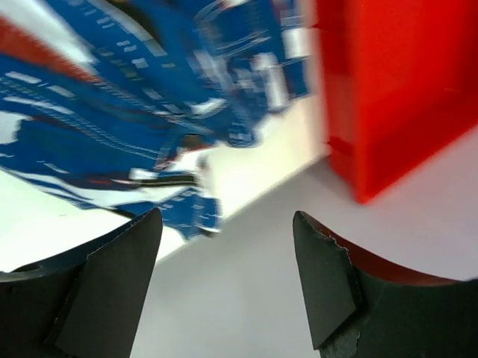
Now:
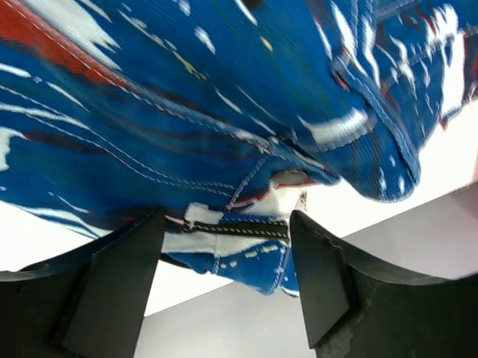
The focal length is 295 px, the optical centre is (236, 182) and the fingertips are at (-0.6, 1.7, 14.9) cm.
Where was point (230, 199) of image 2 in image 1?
[155, 161]
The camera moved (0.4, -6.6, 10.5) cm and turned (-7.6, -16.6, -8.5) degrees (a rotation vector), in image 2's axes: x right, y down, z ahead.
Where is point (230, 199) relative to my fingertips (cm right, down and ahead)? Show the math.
In image 1: (155, 161)
Lens distortion: small
Without the rotation = (155, 161) rotated by (7.6, 16.6, 8.5) degrees = (248, 117)
Disparity in y = 117 − 199 = -82 px
Pixels from centre = 117 − 182 = -65 px
Depth = (focal length × move down − pixels from centre × move ahead) / disparity = (295 × (-6.6) − (-65) × 10.5) / (-82) = (-1947 − (-682.5)) / (-82) = -1264.5 / (-82) = 15.4 cm
Right of the camera = (x − centre x) × depth / focal length = (230 − 236) × 15.4 / 295 = -0.3 cm
Down from the camera = (y − centre y) × depth / focal length = (199 − 182) × 15.4 / 295 = 0.9 cm
From the fingertips = (right, down, depth) − fingertips = (-0.3, 0.9, 15.4) − (-0.6, 1.7, 14.9) = (0.3, -0.8, 0.5) cm
Between the fingers? maybe
